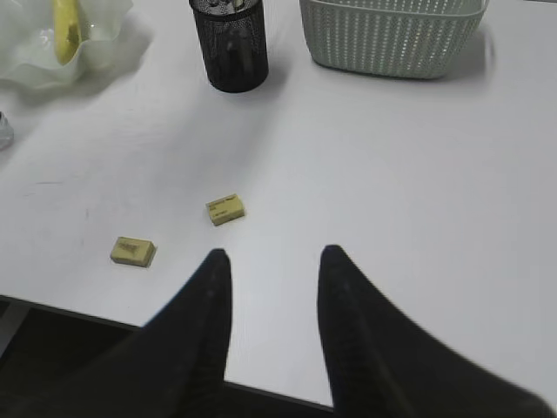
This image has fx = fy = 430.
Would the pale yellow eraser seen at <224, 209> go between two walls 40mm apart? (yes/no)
Yes
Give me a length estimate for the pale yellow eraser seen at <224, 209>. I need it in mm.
Lengthwise, the pale yellow eraser seen at <224, 209> comes in at around 31mm.
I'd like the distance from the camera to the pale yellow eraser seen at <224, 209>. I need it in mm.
The depth at the pale yellow eraser seen at <224, 209> is 389mm.
